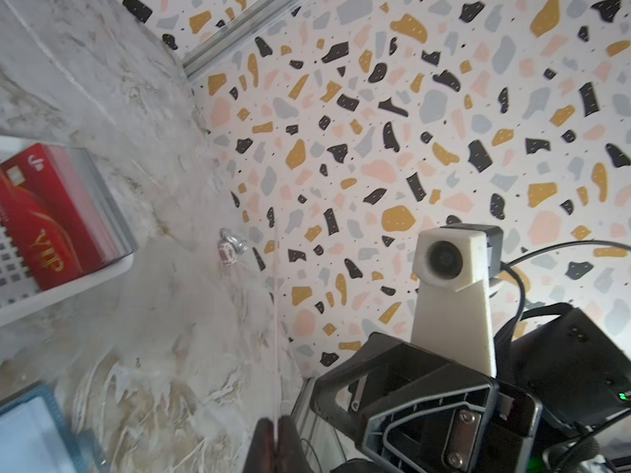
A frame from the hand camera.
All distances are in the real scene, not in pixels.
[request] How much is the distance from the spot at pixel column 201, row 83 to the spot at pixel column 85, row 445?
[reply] 726 millimeters.
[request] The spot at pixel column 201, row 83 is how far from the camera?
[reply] 734 millimeters.
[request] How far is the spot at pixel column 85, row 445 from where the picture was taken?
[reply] 195 millimeters.
